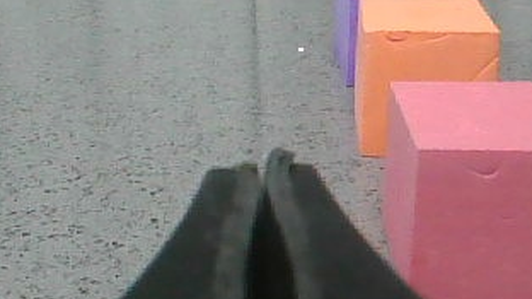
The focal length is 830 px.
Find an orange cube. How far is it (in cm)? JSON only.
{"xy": [415, 38], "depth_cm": 37.1}
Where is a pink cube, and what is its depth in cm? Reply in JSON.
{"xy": [493, 188], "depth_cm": 26.3}
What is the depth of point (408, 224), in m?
0.276
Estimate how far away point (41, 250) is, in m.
0.316
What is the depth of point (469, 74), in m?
0.374
